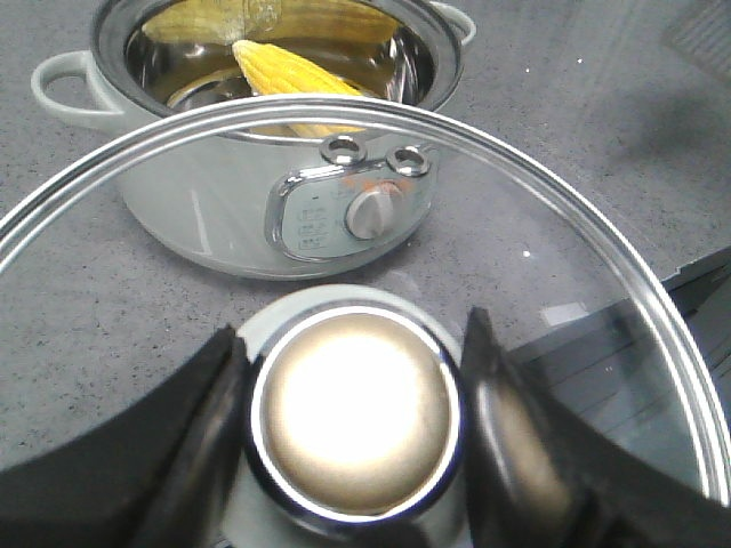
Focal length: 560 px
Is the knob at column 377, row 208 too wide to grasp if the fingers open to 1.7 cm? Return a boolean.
True
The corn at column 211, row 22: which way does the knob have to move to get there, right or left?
Left.
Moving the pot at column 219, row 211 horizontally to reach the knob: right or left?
Right.
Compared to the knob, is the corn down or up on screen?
Up.
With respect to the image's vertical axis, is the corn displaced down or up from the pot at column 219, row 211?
Up.
